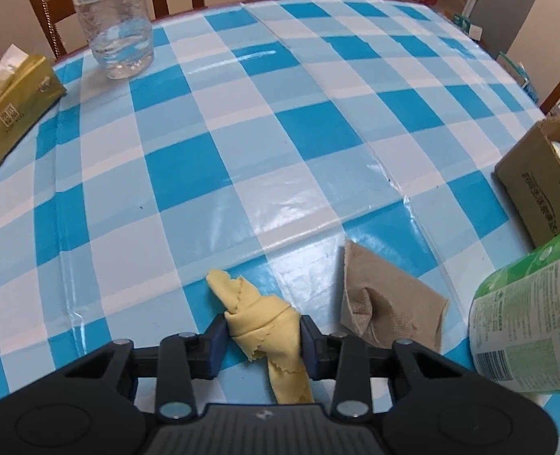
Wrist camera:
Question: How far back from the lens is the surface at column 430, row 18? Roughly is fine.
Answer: I'd estimate 39 centimeters.

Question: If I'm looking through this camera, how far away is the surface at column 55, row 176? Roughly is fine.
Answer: Looks like 20 centimeters.

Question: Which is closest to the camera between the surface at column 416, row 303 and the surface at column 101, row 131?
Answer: Going with the surface at column 416, row 303.

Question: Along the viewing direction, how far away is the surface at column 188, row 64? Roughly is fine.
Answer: Looks like 27 centimeters.

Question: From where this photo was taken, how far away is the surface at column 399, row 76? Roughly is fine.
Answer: Maybe 28 centimeters.

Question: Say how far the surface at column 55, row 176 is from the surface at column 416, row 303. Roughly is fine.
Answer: 28 centimeters or so.

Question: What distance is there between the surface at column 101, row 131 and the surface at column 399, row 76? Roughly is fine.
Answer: About 30 centimeters, straight-line.

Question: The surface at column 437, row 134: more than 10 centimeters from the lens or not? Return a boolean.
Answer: True

